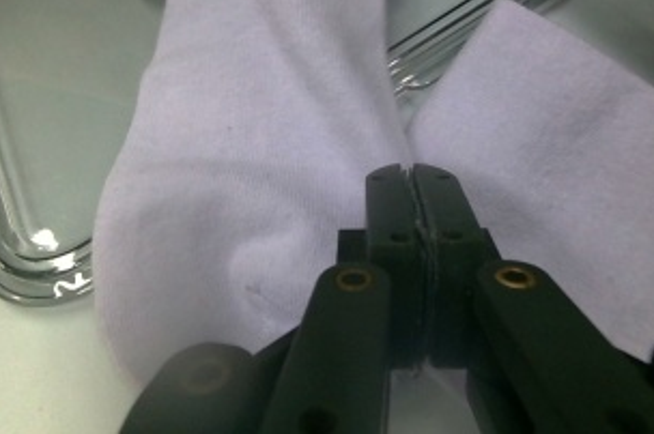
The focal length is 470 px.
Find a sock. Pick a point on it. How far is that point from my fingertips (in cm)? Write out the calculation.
Where the fingertips would meet: pixel (403, 202), depth ≈ 11.2 cm
Sock: pixel (265, 127), depth ≈ 11.0 cm
Forward = object depth − fingertip depth = 11.0 − 11.2 = -0.2 cm
Right of the fingertips ≈ -3.3 cm
Down from the fingertips ≈ -1.8 cm
Straight-line distance = √(forward² + right² + down²) = √((-0.2)² + (-3.3)² + (-1.8)²) = 3.8 cm
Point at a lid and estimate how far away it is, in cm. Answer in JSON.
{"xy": [37, 16], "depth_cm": 16.8}
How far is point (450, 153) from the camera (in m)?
0.10
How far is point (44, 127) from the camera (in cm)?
14.7
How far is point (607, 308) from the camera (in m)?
0.08
